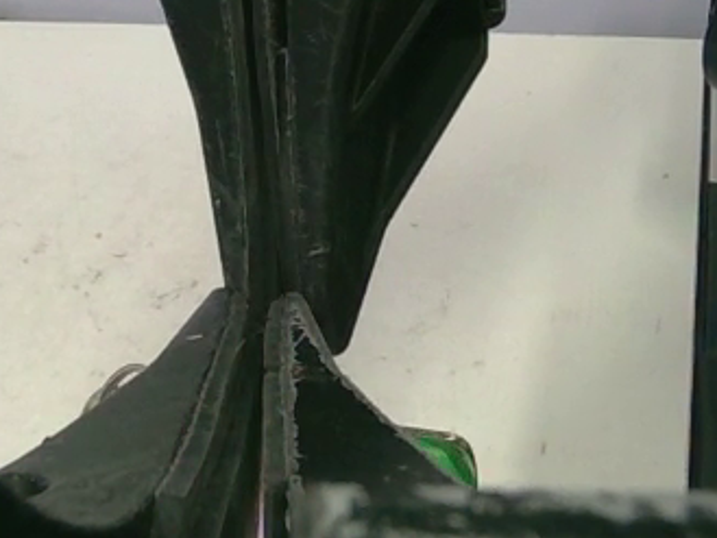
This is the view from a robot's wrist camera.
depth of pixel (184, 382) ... 102 mm
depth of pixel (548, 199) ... 560 mm
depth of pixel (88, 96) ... 733 mm
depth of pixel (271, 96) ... 151 mm
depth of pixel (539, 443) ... 413 mm
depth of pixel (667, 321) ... 470 mm
